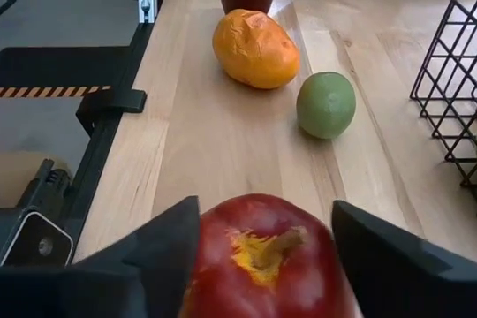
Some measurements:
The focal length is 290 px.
A scan reads the image's pixels row by row starting from the bottom. Which does it reach first, the fruit near x=256, y=52 or the red apple? the red apple
Suppose the photo is turned upside down. Does the fruit near x=256, y=52 end up nearer the bottom than the red apple? yes
Would the fruit near x=256, y=52 need a longer hook than the red apple to pull it in to the camera? yes
Rebuilding this photo as paper cutout layers, should the fruit near x=256, y=52 be placed behind the red apple? yes
